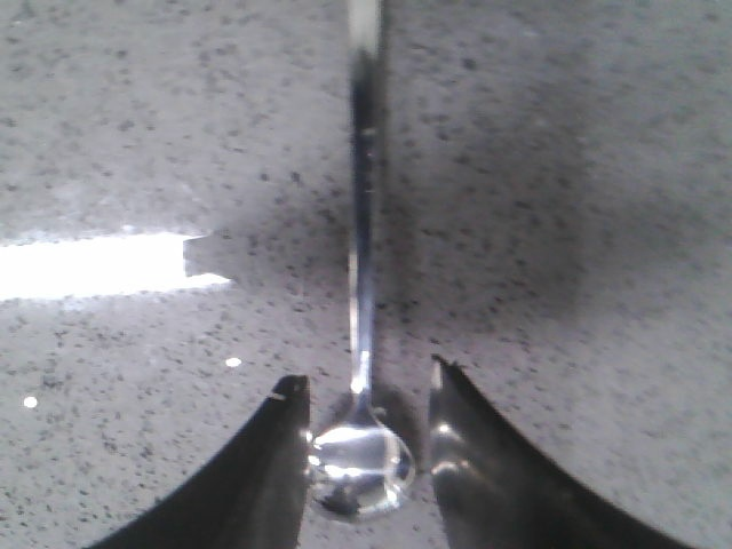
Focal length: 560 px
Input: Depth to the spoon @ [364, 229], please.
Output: 6.7 in from the camera.
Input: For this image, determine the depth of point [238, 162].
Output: Maybe 6.4 in.
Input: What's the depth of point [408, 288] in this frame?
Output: 6.9 in.
